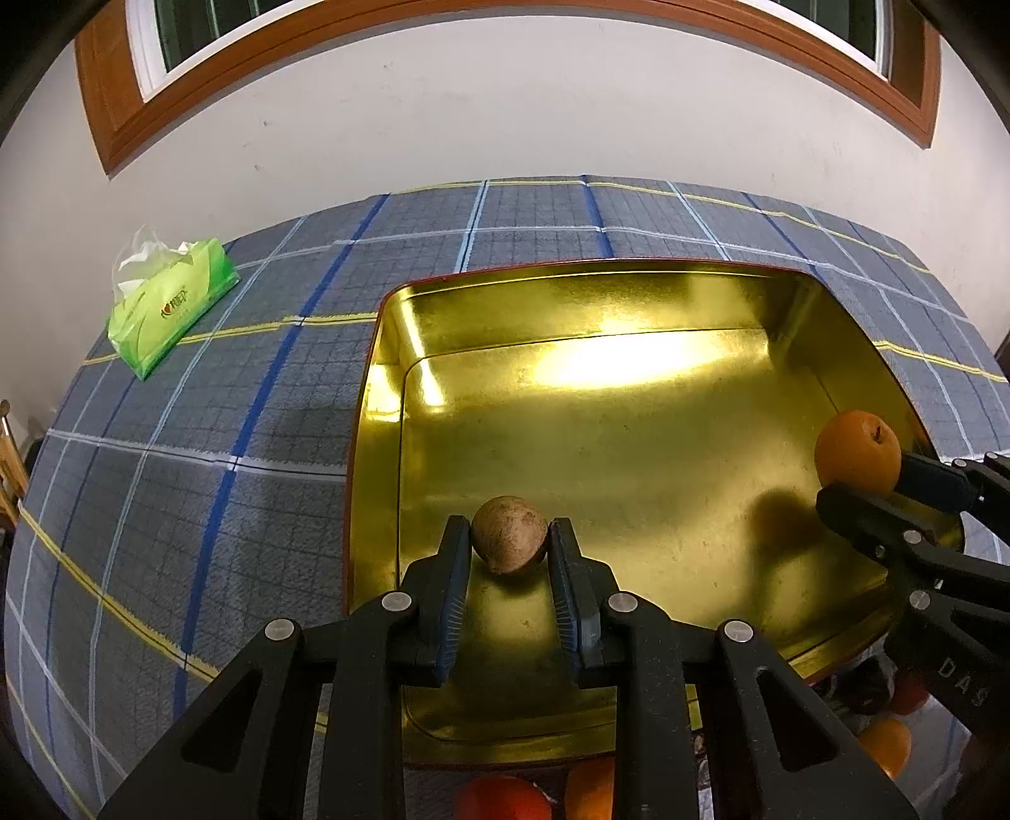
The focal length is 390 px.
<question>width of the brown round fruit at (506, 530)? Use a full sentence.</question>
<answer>Measured across, the brown round fruit at (506, 530) comes to 2.2 cm.</answer>
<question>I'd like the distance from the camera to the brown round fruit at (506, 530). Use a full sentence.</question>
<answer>The depth at the brown round fruit at (506, 530) is 11.0 cm.</answer>
